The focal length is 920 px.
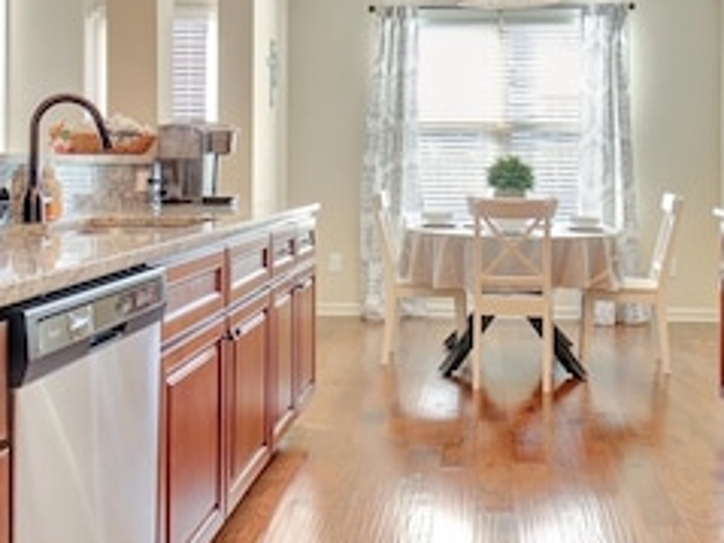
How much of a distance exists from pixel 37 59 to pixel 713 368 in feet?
14.0

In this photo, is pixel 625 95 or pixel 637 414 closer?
pixel 637 414

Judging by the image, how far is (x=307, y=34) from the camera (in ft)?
20.3

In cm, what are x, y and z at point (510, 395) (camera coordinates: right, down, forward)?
(69, 56, 428)

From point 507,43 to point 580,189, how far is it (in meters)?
1.10

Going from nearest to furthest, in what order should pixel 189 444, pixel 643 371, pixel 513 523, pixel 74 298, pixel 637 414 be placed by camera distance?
pixel 74 298 → pixel 189 444 → pixel 513 523 → pixel 637 414 → pixel 643 371

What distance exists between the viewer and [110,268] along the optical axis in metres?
1.76

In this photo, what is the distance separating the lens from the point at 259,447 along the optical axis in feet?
9.92

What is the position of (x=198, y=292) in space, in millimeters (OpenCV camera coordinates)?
(-401, 44, 2357)

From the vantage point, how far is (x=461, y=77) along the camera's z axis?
20.0 feet

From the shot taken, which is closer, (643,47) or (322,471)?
(322,471)

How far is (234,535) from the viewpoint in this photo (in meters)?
2.80

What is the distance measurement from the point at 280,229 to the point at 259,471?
79 centimetres

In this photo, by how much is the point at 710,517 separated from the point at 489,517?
68 cm

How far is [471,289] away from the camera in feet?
14.2

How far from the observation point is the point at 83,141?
3.29 metres

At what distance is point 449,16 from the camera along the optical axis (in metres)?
6.02

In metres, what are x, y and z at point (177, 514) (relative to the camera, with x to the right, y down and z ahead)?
(-0.42, 0.55, 2.24)

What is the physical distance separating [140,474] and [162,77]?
6.89 ft

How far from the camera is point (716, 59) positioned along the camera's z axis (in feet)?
19.1

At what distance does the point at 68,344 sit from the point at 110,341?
205 mm

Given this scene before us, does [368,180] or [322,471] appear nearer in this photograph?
[322,471]

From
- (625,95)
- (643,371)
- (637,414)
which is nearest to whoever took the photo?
(637,414)
